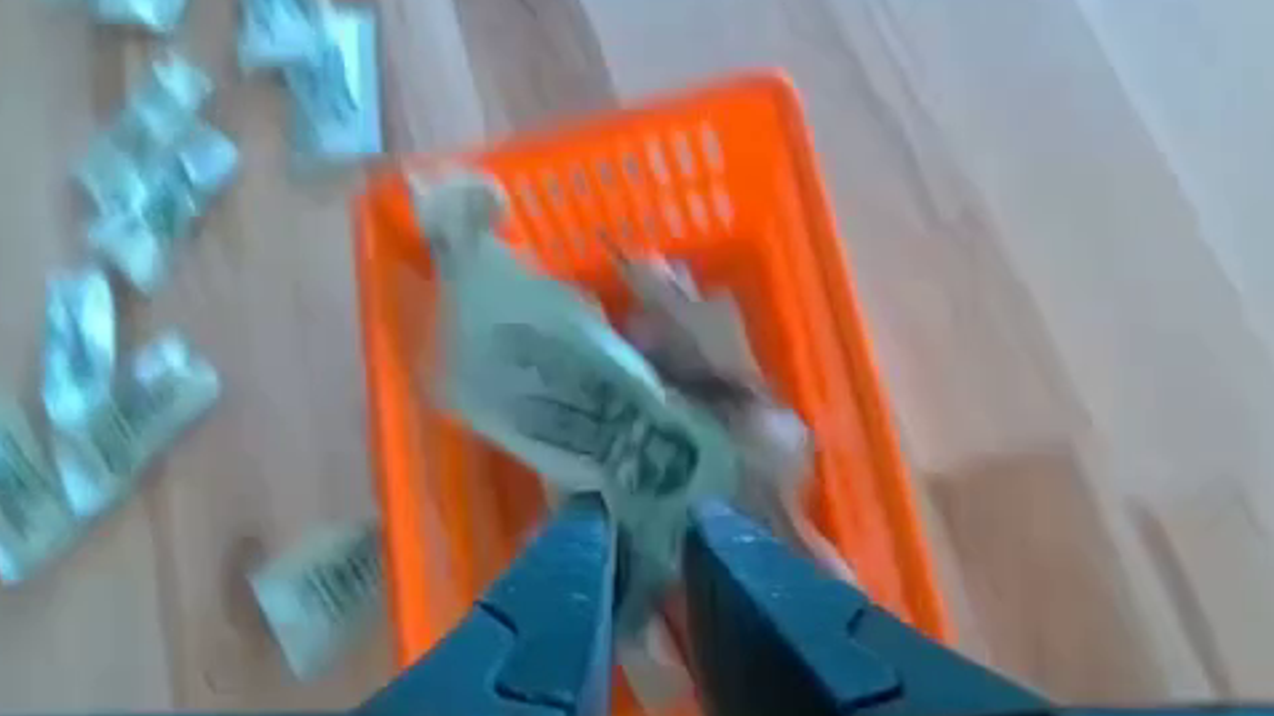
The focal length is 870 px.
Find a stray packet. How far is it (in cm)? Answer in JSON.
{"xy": [319, 586], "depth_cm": 25.7}
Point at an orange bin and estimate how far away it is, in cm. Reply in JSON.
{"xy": [679, 177], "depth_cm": 23.0}
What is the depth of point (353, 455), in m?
0.270
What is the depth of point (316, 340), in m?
0.284
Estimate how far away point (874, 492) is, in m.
0.185
